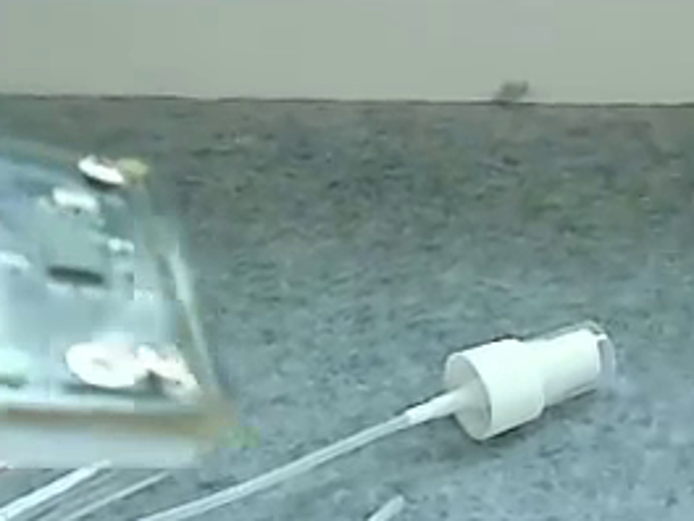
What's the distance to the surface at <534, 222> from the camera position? 38.2 cm.
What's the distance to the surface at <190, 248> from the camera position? 38.0 cm.
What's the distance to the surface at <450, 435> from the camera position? 30.0 cm.
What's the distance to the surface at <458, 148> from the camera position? 42.3 cm.
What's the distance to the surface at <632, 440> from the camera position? 29.5 cm.
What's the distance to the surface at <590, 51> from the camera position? 44.2 cm.
